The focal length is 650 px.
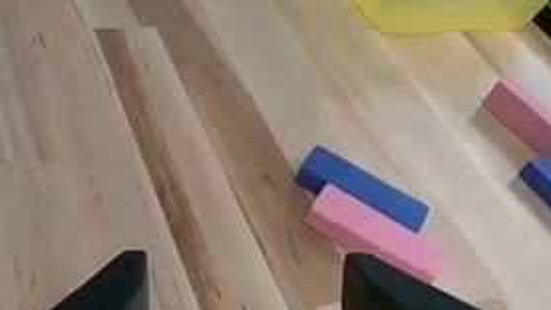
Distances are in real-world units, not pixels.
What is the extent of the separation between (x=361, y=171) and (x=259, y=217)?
6.9 centimetres

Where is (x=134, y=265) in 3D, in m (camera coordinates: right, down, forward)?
(-0.021, 0.017, 0.096)

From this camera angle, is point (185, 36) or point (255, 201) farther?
point (185, 36)

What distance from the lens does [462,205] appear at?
416mm

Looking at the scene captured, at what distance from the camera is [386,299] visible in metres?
0.089

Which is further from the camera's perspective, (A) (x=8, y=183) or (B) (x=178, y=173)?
(B) (x=178, y=173)

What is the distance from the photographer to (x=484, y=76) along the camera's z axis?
0.531m

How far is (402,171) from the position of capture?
1.384 ft

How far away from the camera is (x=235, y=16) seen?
1.597 ft

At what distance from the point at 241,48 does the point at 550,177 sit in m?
0.222

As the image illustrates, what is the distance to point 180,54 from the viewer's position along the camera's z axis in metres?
0.437

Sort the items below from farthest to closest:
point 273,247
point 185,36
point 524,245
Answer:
point 185,36 → point 524,245 → point 273,247

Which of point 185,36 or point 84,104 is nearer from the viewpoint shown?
point 84,104

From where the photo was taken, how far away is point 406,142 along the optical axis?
44.4 centimetres

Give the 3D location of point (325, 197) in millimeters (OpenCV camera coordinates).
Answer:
(26, 24, 361)

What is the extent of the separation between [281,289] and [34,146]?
0.505 feet

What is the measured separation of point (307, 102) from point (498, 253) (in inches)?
5.96

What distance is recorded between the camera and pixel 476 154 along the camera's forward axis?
17.98 inches

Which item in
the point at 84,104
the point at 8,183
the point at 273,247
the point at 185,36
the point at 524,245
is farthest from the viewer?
the point at 185,36

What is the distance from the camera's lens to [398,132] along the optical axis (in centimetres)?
44.9

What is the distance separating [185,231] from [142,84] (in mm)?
116

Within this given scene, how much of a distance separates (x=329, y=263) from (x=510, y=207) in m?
0.145

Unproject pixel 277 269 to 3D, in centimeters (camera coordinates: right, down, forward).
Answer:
(0.0, 5.9, 33.7)
